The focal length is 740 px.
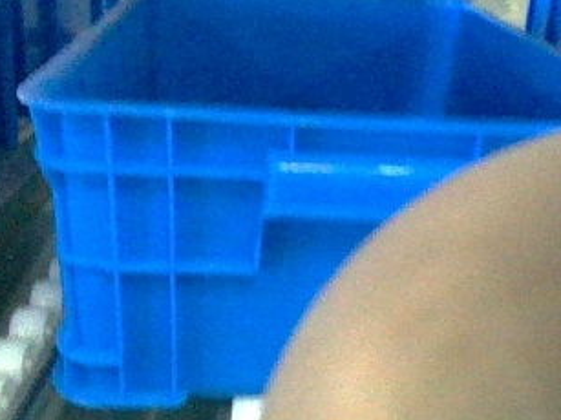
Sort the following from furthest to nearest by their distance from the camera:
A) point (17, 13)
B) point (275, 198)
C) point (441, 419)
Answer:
point (17, 13)
point (275, 198)
point (441, 419)

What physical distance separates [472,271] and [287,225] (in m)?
0.271

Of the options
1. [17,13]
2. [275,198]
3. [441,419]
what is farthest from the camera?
[17,13]

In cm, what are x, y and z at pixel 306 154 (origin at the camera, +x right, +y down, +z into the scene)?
(1.1, -2.3, 31.5)

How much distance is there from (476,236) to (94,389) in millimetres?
338

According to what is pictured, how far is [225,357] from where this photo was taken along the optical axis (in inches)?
14.32

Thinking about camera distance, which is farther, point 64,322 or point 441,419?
point 64,322

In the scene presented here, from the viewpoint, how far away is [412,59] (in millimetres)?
761

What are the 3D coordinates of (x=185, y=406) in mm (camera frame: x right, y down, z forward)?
(-54, 114, 418)

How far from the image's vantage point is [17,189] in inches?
23.06

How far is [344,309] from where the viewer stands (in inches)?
2.90

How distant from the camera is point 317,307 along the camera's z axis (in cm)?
9.2

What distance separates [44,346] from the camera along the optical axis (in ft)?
1.483

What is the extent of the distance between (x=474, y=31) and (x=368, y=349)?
0.660 metres

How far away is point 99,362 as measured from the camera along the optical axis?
35.9 cm

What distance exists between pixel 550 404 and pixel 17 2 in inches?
28.39

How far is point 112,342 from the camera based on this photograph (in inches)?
14.33

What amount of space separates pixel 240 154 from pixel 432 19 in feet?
1.605

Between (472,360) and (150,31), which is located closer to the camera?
(472,360)

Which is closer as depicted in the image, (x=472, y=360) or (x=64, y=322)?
(x=472, y=360)

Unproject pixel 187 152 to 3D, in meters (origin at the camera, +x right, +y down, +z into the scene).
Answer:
(-0.039, -0.024, 0.317)

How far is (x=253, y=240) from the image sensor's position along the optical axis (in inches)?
13.25
